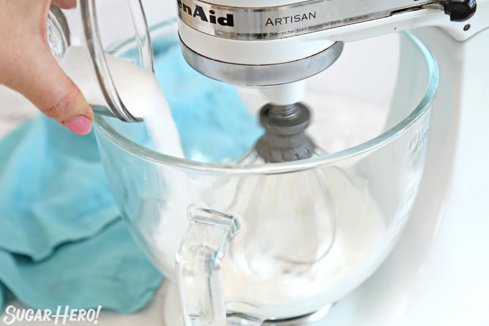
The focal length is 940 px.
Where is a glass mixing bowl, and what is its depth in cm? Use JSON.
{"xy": [275, 204], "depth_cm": 65.2}
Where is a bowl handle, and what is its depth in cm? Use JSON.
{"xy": [204, 266], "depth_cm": 52.4}
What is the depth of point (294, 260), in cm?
62.4
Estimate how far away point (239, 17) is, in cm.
50.3
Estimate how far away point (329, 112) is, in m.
0.833
